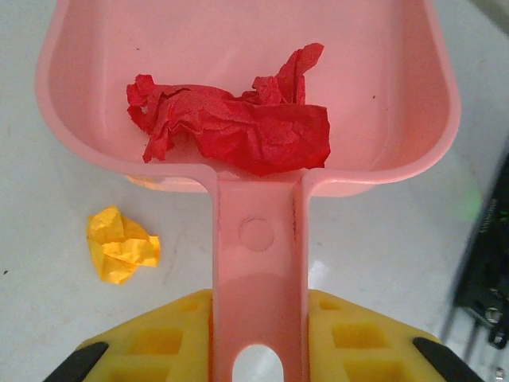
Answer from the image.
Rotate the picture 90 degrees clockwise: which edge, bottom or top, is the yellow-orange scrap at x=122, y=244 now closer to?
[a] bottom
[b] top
b
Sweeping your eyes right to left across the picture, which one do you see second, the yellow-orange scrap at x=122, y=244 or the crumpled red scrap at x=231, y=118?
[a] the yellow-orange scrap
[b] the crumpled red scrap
a
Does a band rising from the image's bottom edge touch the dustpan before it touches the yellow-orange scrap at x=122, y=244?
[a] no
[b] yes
a
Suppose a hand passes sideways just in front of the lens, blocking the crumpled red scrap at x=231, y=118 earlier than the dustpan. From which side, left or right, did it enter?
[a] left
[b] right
a
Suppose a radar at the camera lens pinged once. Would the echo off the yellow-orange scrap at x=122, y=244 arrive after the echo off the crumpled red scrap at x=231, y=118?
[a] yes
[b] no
a
